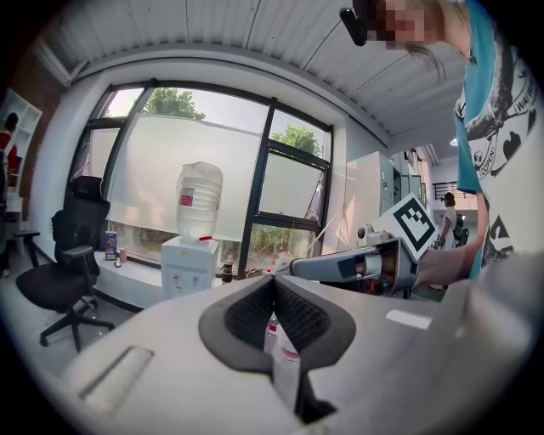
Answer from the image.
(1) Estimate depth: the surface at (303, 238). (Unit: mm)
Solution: 1699 millimetres.
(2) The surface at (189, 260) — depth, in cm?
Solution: Maybe 58.9 centimetres.
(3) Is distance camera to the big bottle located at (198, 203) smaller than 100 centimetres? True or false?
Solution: true
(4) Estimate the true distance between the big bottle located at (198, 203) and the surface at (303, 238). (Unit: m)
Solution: Roughly 1.385 metres.
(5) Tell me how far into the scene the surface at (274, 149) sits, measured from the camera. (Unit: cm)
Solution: Its depth is about 132.9 centimetres.
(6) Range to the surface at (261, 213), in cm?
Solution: It's roughly 129.0 centimetres from the lens.
